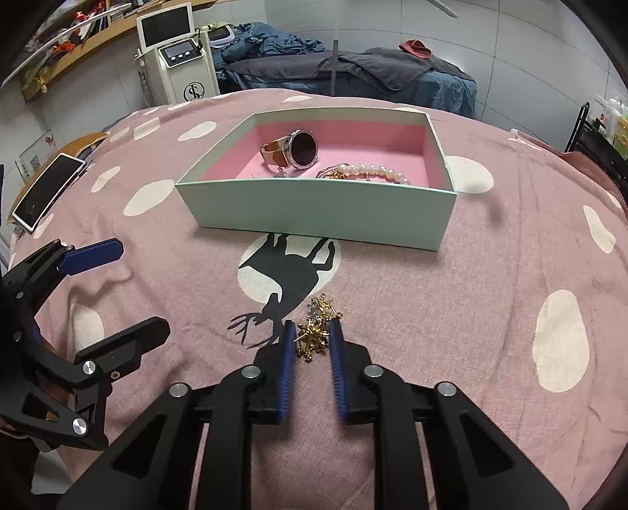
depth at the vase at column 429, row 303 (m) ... Not in frame
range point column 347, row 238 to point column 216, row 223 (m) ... 0.107
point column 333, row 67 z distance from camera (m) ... 0.562
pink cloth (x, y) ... column 431, row 313
